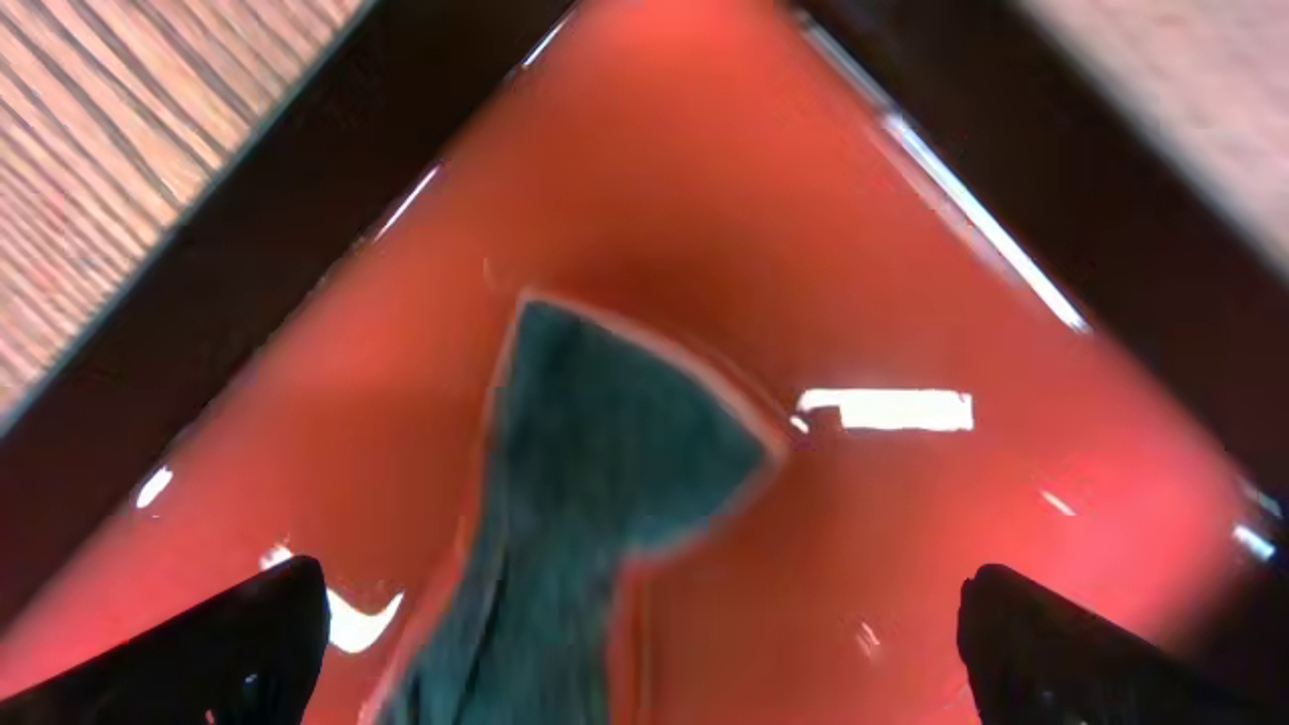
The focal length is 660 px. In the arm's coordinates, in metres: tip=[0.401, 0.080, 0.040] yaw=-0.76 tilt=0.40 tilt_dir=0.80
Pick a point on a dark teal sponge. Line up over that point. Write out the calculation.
Dark teal sponge: at (605, 482)
Going straight down, the gripper lands at: (641, 523)
Offset right in the picture: about -0.007 m
Offset up in the picture: about 0.009 m
Picture right, in the arm's axes = (cos(yaw), sin(yaw)) = (cos(-0.76), sin(-0.76)) = (0.725, -0.689)
Picture up, in the arm's axes = (-sin(yaw), cos(yaw)) = (0.689, 0.725)
Move = offset right * picture right + offset up * picture up = -0.007 * (0.725, -0.689) + 0.009 * (0.689, 0.725) = (0.001, 0.011) m
Target = tip + move = (0.401, 0.080) + (0.001, 0.011) = (0.402, 0.091) m
Length of the move = sqrt(0.001^2 + 0.011^2) = 0.011 m
Lined up to begin with (within 0.02 m)? 0.011 < 0.02, so yes
